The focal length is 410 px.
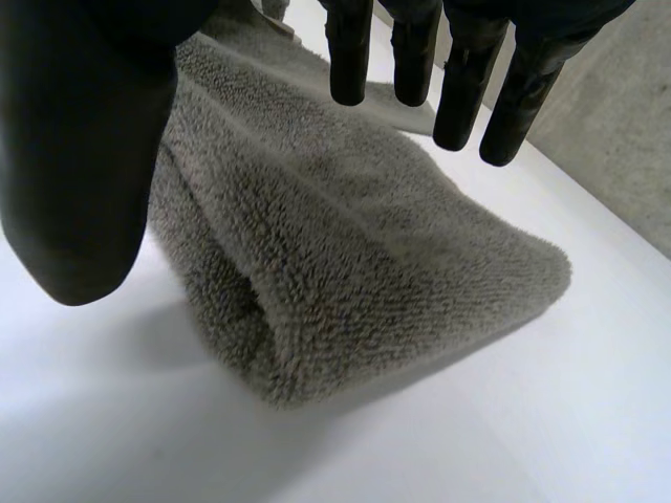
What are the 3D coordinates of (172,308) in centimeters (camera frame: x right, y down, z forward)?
(-5.8, 2.2, 15.0)

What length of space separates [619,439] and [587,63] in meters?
0.566

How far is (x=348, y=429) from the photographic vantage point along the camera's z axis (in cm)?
14.7

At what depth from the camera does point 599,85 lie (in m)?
0.579

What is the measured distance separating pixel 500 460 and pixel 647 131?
1.894 feet

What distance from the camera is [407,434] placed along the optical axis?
15.7cm

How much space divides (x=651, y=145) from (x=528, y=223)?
31.3cm

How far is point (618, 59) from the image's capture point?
560 millimetres

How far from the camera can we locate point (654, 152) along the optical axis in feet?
1.797

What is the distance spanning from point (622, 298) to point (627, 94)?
36.4 cm

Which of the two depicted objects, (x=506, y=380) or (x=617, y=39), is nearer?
(x=506, y=380)

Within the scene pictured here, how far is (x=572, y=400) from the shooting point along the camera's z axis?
8.41 inches

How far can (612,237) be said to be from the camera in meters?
0.492

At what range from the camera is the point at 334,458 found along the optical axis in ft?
0.451

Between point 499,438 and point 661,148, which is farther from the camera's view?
point 661,148

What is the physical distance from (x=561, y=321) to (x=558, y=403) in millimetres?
74

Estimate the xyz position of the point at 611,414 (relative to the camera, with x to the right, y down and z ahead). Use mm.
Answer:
(151, 90, 221)

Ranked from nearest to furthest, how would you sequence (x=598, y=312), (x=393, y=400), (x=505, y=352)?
(x=393, y=400) < (x=505, y=352) < (x=598, y=312)

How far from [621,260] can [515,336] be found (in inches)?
11.52

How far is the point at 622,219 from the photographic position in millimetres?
584

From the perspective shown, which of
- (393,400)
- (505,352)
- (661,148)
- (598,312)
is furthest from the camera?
(661,148)

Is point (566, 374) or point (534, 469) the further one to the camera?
point (566, 374)

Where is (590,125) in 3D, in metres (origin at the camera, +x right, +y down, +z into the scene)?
(0.376, -0.179, 0.595)
